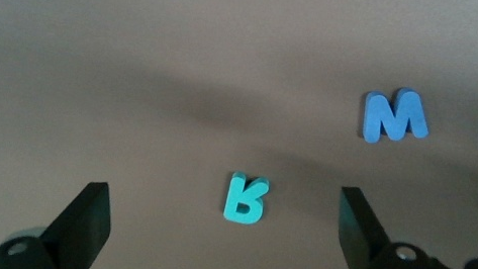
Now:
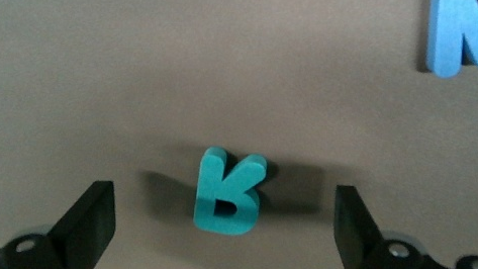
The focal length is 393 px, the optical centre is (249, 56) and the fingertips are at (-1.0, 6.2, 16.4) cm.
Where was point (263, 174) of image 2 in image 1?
[267, 189]
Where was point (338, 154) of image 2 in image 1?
[310, 180]
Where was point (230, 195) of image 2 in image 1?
[247, 200]
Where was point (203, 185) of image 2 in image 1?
[231, 194]
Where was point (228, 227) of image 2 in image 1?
[244, 219]
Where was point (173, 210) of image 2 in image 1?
[211, 207]
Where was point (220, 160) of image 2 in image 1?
[242, 180]
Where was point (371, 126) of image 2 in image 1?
[331, 165]
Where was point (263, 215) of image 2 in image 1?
[265, 213]
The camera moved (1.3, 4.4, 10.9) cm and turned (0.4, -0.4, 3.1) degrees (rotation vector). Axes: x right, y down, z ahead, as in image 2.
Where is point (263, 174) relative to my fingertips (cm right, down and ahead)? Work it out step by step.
Same point in image 1: (267, 189)
Lens distortion: small
Without the rotation = (267, 189) rotated by (-0.4, 0.4, -3.1) degrees = (277, 191)
Shift in y = 191 - 174 = 17 px
Pixels from centre = 191 - 56 = 135 px
Depth = (focal length * move down - pixels from centre * move ahead) / shift = (393 * 4.4 - 135 * 10.9) / 17 = (1729.2 - 1471.5) / 17 = 257.7 / 17 = 15.2 cm
Right of the camera = (x - centre x) * depth / focal length = (263 - 249) * 15.2 / 393 = 0.5 cm
Down from the camera = (y - centre y) * depth / focal length = (174 - 56) * 15.2 / 393 = 4.6 cm
From the fingertips = (right, down, depth) - fingertips = (0.5, 4.6, 15.2) - (-1.0, 6.2, 16.4) = (1.5, -1.6, -1.2) cm
Would closing now pinch that exact spot? maybe
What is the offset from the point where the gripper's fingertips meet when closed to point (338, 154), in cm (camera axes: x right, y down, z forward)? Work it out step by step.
Same point in image 1: (310, 180)
Lens distortion: small
Without the rotation = (310, 180) rotated by (-0.4, 0.4, -3.1) degrees = (320, 180)
Shift in y = 180 - 154 = 26 px
Pixels from centre = 180 - 56 = 124 px
Depth = (focal length * move down - pixels from centre * move ahead) / shift = (393 * 4.4 - 124 * 10.9) / 26 = (1729.2 - 1351.6) / 26 = 377.6 / 26 = 14.5 cm
Right of the camera = (x - centre x) * depth / focal length = (338 - 249) * 14.5 / 393 = 3.3 cm
Down from the camera = (y - centre y) * depth / focal length = (154 - 56) * 14.5 / 393 = 3.6 cm
From the fingertips = (right, down, depth) - fingertips = (3.3, 3.6, 14.5) - (-1.0, 6.2, 16.4) = (4.3, -2.6, -1.9) cm
Would closing now pinch that exact spot? no
